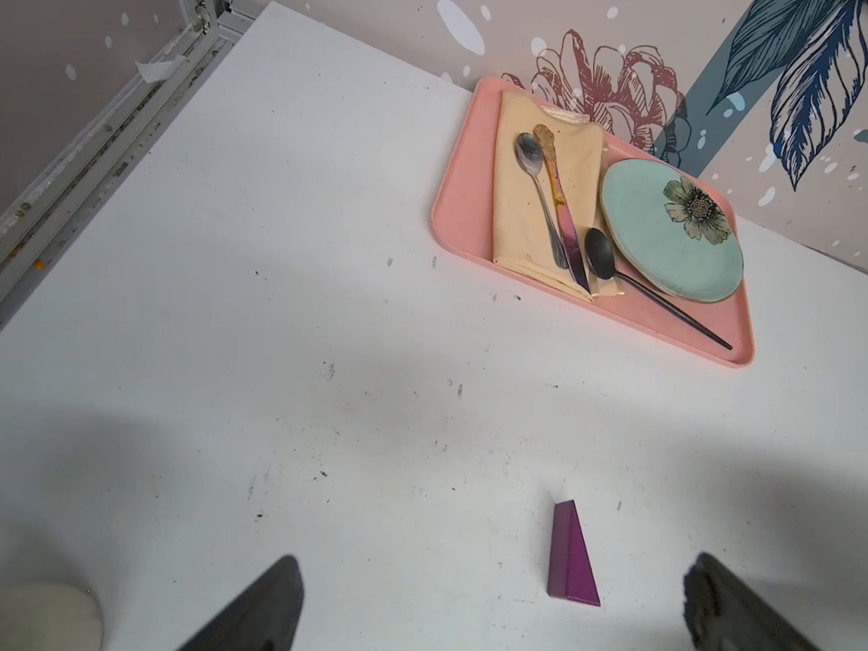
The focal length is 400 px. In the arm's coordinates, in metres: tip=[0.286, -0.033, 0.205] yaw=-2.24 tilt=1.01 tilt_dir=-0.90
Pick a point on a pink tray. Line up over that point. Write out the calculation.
Pink tray: at (462, 210)
Where the gripper would land: (389, 578)
Offset right in the image: about 0.033 m
Offset up in the image: about 0.300 m
Image right, in the arm's axes = (cos(yaw), sin(yaw)) = (cos(-2.24), sin(-2.24)) = (-0.620, -0.784)
Image up, in the arm's axes = (-sin(yaw), cos(yaw)) = (0.784, -0.620)
Move = offset right * image right + offset up * image up = 0.033 * (-0.620, -0.784) + 0.300 * (0.784, -0.620) = (0.215, -0.212) m
New position = tip + move = (0.286, -0.033) + (0.215, -0.212) = (0.501, -0.245) m
Distance to move = sqrt(0.215^2 + (-0.212)^2) = 0.302 m
Lined up already (within 0.02 m)? 0.302 >= 0.02, so no
